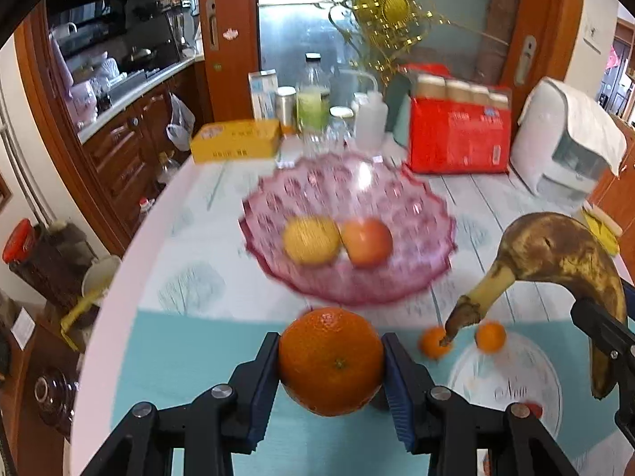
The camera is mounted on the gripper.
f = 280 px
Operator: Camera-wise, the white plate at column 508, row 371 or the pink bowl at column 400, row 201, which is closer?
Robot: white plate
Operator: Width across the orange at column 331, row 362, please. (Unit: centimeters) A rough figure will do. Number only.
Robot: 4
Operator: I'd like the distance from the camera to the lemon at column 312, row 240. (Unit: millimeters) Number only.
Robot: 314
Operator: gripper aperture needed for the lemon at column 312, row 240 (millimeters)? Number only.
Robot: 71
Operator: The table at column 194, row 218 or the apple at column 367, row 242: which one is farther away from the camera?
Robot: table
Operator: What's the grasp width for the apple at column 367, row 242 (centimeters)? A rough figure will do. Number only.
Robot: 6
